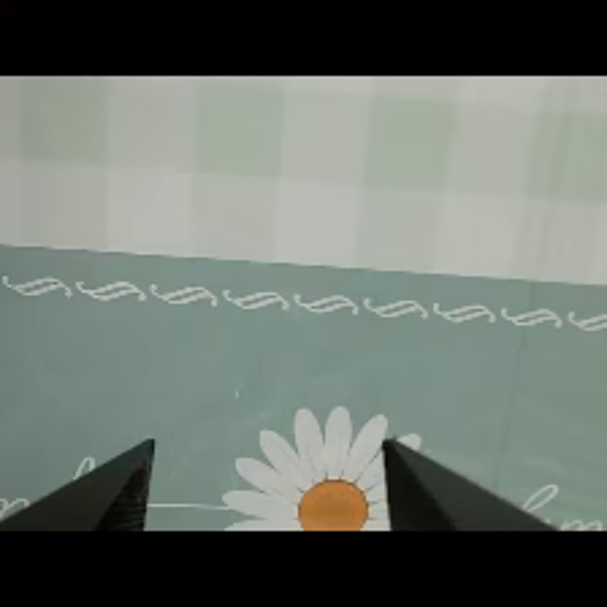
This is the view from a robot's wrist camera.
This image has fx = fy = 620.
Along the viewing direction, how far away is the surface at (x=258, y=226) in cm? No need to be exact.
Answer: 30cm
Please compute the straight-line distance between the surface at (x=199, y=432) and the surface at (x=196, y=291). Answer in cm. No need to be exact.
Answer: 8cm
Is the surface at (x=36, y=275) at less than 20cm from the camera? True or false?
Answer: false
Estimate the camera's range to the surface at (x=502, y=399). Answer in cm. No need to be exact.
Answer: 33cm
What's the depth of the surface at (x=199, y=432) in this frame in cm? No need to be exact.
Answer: 33cm
